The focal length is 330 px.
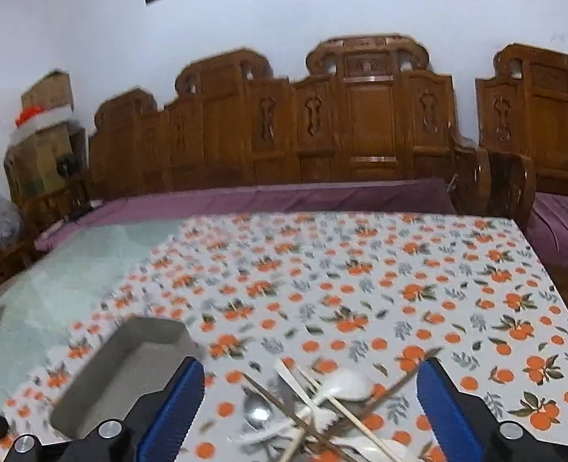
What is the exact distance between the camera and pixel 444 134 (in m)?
1.195

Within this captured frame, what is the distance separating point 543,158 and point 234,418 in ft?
4.755

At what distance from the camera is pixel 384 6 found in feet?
3.729

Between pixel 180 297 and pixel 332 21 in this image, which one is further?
pixel 332 21

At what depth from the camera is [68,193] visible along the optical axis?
1.767 metres

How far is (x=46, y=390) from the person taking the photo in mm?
371

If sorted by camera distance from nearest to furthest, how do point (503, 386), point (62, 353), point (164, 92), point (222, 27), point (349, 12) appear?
point (503, 386), point (62, 353), point (349, 12), point (222, 27), point (164, 92)

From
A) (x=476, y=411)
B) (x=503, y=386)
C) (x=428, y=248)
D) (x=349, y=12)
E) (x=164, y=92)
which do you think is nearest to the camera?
(x=476, y=411)

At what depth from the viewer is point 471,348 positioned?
13.48 inches

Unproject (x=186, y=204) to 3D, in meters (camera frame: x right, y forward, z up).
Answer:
(-0.437, 1.441, 0.128)

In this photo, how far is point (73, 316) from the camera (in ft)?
1.827

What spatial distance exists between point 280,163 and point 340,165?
0.892 ft

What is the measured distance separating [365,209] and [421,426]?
2.877 ft

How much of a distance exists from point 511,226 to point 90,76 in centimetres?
238.2

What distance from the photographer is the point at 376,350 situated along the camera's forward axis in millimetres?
374

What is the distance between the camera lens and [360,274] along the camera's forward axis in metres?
0.533

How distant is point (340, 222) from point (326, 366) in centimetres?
41.4

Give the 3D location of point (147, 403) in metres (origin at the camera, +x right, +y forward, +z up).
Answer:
(-0.042, 0.082, -0.049)

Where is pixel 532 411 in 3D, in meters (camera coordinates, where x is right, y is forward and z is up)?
(0.264, 0.235, -0.183)

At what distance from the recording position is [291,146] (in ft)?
4.708

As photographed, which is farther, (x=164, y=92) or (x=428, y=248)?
(x=164, y=92)

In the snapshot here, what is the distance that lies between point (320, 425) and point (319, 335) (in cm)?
15.0
